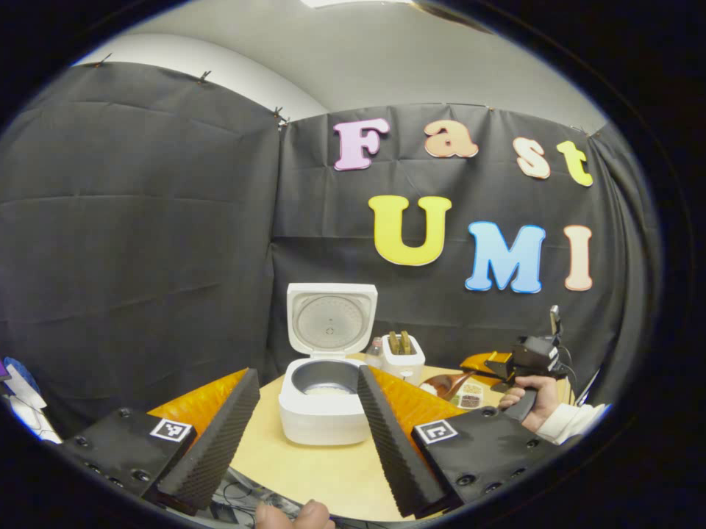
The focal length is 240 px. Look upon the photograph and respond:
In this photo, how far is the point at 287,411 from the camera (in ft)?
1.314

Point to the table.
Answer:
(310, 471)

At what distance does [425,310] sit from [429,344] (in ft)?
0.626

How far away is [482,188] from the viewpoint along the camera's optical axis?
35.14 inches

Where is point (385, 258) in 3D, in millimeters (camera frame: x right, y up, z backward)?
(148, 32, -1048)

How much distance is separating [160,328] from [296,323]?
54.8cm

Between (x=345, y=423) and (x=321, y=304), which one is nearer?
(x=345, y=423)

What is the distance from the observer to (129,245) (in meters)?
0.522

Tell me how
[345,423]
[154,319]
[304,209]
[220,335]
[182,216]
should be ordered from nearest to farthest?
1. [345,423]
2. [154,319]
3. [182,216]
4. [220,335]
5. [304,209]

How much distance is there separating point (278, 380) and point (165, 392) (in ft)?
1.660

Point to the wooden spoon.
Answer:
(446,383)

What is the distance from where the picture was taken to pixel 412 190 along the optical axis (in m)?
1.020

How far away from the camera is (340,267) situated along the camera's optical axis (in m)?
1.122

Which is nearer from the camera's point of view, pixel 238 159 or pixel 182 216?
pixel 182 216

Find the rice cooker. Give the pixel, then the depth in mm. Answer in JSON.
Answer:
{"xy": [326, 401], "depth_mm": 440}

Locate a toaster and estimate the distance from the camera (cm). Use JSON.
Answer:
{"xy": [404, 353], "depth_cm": 74.3}

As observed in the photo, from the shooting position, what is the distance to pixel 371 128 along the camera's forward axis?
1.089m

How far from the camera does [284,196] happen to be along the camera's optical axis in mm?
1261

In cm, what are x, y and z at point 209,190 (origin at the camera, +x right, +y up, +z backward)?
(-61.6, 38.1, -84.5)

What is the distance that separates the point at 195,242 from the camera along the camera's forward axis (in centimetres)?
79.7

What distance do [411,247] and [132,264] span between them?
1.116m
